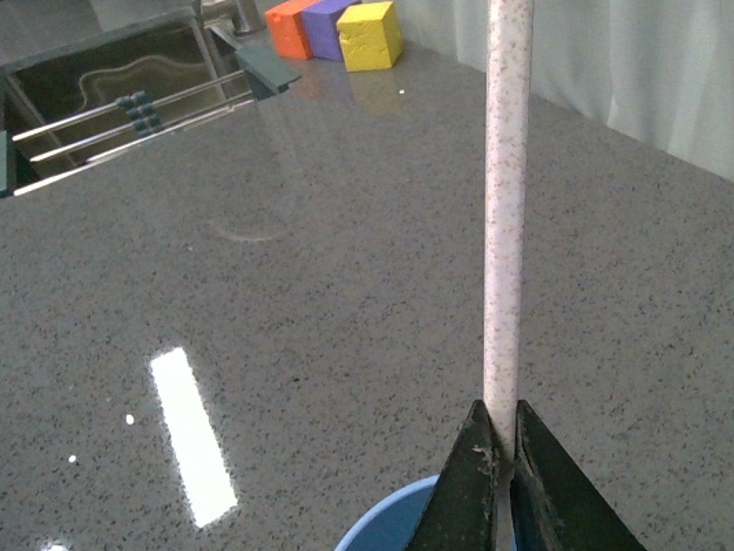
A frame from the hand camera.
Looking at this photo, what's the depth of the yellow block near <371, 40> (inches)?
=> 26.5 in.
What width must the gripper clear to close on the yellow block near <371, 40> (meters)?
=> 0.077 m.
